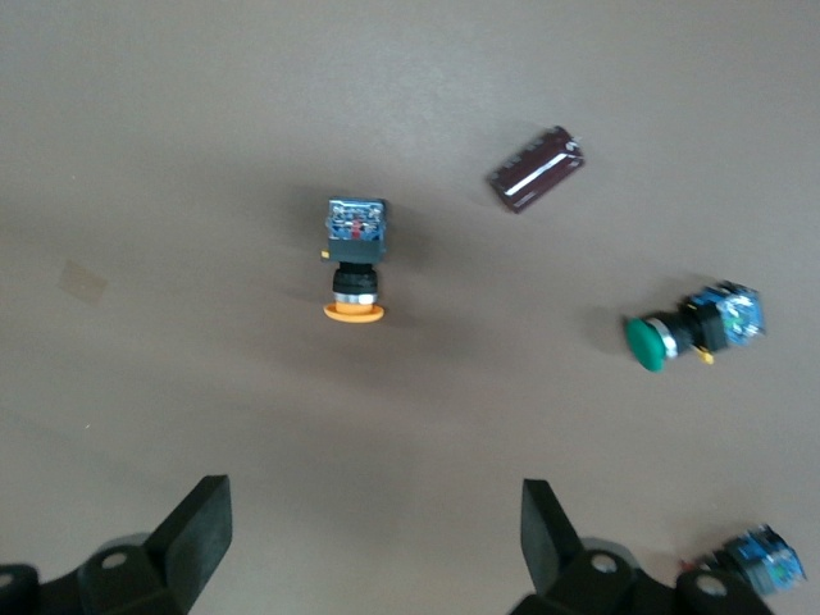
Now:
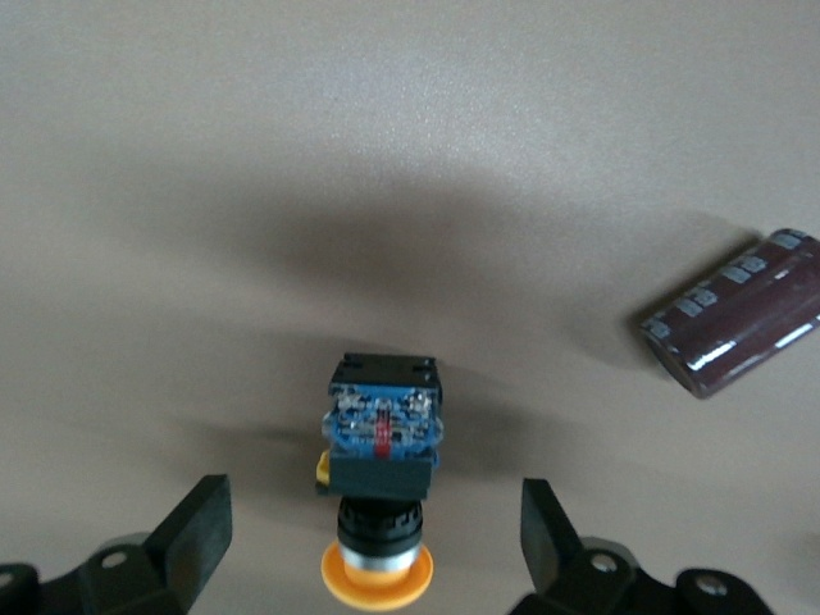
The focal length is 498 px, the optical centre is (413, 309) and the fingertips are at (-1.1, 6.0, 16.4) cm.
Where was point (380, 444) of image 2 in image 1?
[354, 232]
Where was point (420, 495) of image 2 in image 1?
[374, 259]
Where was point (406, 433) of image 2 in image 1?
[367, 226]
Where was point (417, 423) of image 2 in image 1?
[372, 221]
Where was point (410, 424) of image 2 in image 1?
[369, 222]
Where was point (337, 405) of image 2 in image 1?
[333, 212]
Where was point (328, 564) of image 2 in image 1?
[328, 308]
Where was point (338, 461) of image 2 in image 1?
[333, 241]
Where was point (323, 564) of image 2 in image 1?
[325, 307]
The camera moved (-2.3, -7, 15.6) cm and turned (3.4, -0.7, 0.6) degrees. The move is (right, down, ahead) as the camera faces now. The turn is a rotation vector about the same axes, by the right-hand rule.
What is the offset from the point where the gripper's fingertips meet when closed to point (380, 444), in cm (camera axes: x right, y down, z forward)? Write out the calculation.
Match in image 1: (354, 232)
Lens distortion: small
With the camera's turn undone = (354, 232) rotated by (-3.4, 0.7, -0.6) degrees = (360, 263)
Disparity in y = 263 - 444 = -181 px
Pixels from centre = 263 - 309 = -46 px
Depth = (focal length * move down - pixels from centre * move ahead) / disparity = (498 * (-7) - (-46) * 15.6) / (-181) = (-3486 - (-717.6)) / (-181) = -2768.4 / (-181) = 15.3 cm
Right of the camera = (x - centre x) * depth / focal length = (380 - 413) * 15.3 / 498 = -1.0 cm
Down from the camera = (y - centre y) * depth / focal length = (444 - 309) * 15.3 / 498 = 4.1 cm
From the fingertips = (right, down, depth) - fingertips = (-1.0, 4.1, 15.3) - (-1.1, 6.0, 16.4) = (0.1, -1.9, -1.1) cm
If I closed now, would that point be between the fingertips? no
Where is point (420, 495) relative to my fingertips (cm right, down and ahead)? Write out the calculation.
Match in image 1: (374, 259)
Lens distortion: small
With the camera's turn undone = (374, 259) rotated by (-3.4, 0.7, -0.6) degrees = (380, 289)
Disparity in y = 289 - 495 = -206 px
Pixels from centre = 289 - 309 = -20 px
Depth = (focal length * move down - pixels from centre * move ahead) / disparity = (498 * (-7) - (-20) * 15.6) / (-206) = (-3486 - (-312)) / (-206) = -3174 / (-206) = 15.4 cm
Right of the camera = (x - centre x) * depth / focal length = (420 - 413) * 15.4 / 498 = 0.2 cm
Down from the camera = (y - centre y) * depth / focal length = (495 - 309) * 15.4 / 498 = 5.8 cm
From the fingertips = (right, down, depth) - fingertips = (0.2, 5.8, 15.4) - (-1.1, 6.0, 16.4) = (1.3, -0.2, -1.0) cm
If I closed now, would that point be between the fingertips? yes
